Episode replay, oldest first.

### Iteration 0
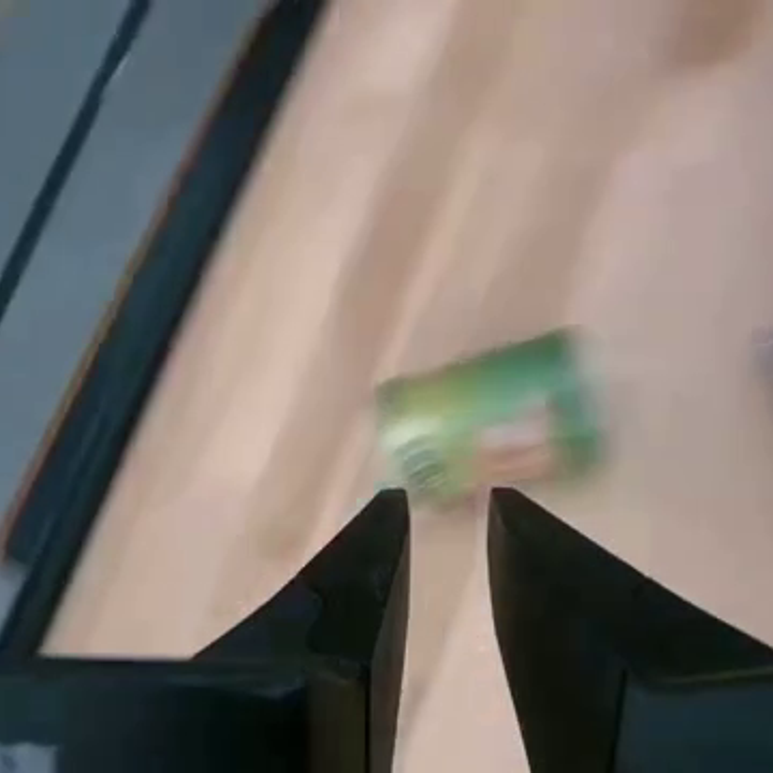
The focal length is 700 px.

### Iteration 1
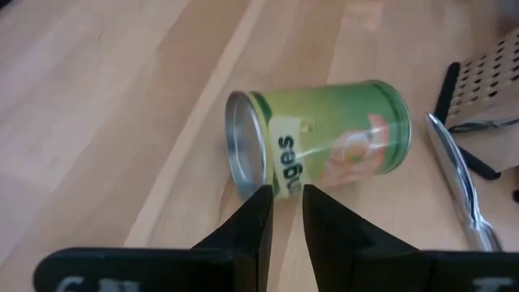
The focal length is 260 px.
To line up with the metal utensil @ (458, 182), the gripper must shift right.

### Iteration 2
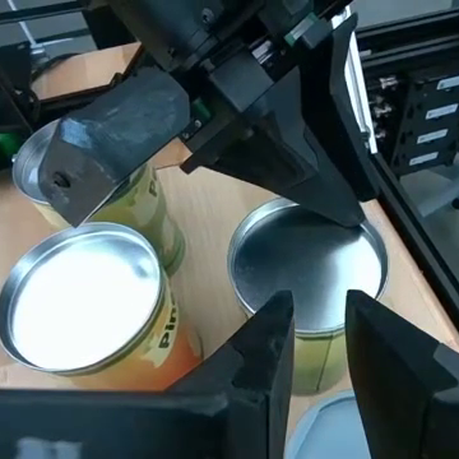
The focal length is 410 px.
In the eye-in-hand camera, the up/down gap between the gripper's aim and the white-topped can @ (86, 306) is 3.1 cm down.
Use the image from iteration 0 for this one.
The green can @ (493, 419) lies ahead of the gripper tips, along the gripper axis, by 19.7 cm.
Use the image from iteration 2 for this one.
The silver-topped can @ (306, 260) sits 6.6 cm from the gripper's fingertips.
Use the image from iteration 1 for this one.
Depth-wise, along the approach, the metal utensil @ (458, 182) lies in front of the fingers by 10.6 cm.
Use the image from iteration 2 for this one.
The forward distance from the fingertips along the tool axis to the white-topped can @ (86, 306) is 5.3 cm.
